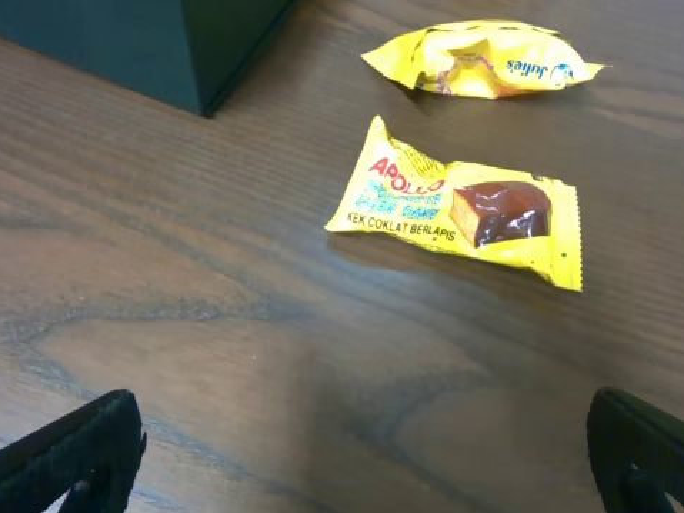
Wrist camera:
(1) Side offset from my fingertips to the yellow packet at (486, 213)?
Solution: Right by 5.4 cm
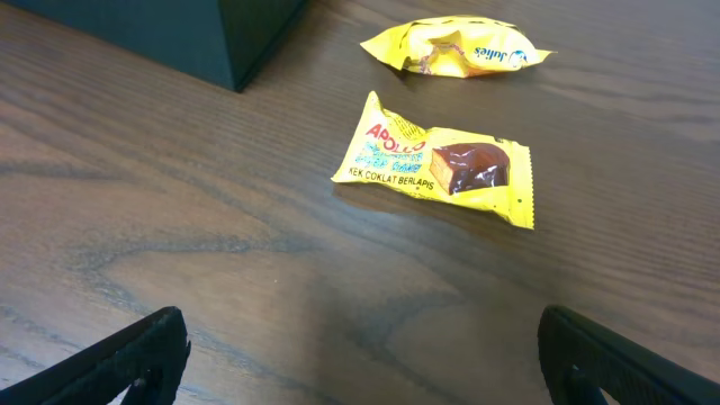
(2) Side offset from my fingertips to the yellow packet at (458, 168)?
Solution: Right by 5.4 cm
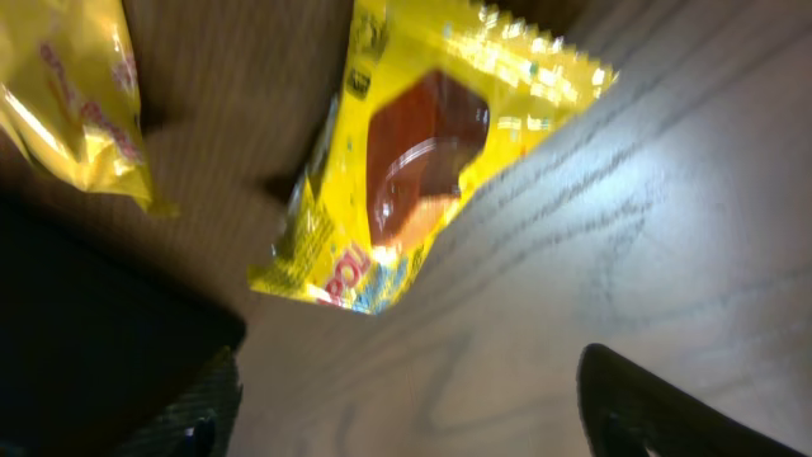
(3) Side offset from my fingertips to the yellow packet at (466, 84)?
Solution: Right by 1.3 cm
